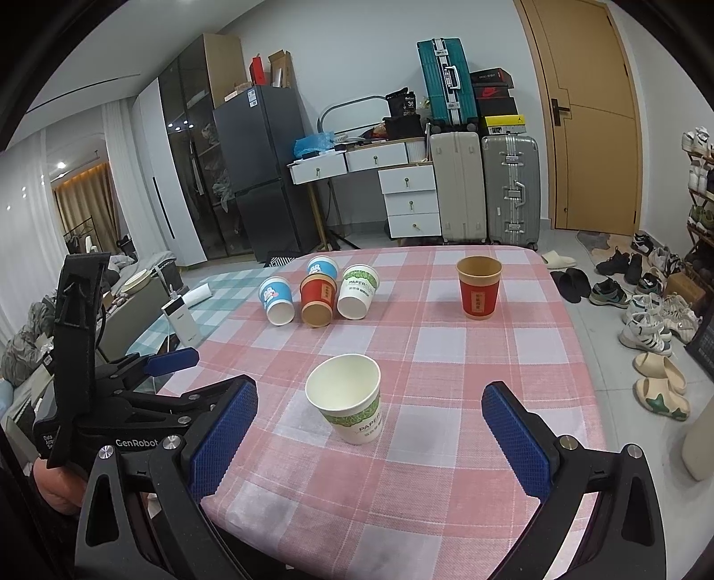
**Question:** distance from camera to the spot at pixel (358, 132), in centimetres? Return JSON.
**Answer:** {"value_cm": 199.0}

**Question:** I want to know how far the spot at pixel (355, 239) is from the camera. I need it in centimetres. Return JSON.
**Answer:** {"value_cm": 244.2}

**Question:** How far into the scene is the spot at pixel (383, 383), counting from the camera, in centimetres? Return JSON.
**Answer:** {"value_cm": 36.2}

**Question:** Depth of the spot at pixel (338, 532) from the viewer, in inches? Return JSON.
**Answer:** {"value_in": 7.9}

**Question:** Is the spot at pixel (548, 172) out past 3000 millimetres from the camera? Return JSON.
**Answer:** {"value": false}

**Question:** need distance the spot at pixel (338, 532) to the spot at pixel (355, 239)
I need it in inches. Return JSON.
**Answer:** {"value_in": 94.4}

